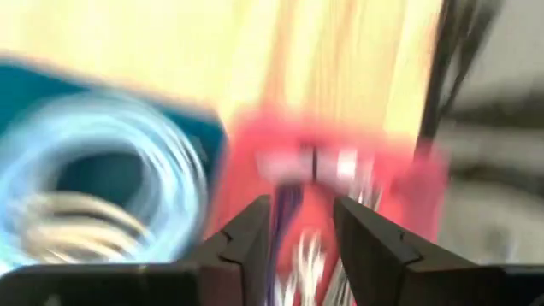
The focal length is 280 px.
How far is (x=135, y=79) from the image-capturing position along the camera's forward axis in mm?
258

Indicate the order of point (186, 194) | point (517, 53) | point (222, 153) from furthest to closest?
point (517, 53), point (222, 153), point (186, 194)

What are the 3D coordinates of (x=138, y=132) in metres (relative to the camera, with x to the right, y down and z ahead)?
(-0.122, -0.019, 0.253)

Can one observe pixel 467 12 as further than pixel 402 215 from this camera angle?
Yes

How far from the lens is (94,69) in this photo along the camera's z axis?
0.253 m

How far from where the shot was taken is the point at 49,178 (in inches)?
9.43

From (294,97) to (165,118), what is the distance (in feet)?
0.412

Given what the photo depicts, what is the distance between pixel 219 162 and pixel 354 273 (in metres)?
0.200

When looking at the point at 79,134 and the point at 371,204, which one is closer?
the point at 79,134

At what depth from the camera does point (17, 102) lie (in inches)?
9.54

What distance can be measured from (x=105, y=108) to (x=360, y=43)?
25.6 cm

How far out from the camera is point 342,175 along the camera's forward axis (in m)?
0.283

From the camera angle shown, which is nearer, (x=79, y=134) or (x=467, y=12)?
(x=79, y=134)

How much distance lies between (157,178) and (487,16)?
390mm

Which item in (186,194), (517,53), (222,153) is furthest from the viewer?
(517,53)

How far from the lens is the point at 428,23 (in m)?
0.296

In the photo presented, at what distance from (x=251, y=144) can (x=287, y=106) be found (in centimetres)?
5.3

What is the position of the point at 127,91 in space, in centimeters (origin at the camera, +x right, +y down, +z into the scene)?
(-13.4, -5.7, 25.7)

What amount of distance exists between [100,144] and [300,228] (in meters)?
0.202

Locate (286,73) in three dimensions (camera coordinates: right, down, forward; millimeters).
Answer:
(15, -80, 277)

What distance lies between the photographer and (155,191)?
9.83 inches

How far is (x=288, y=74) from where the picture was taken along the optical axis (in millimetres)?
278

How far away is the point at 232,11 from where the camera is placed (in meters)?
0.270
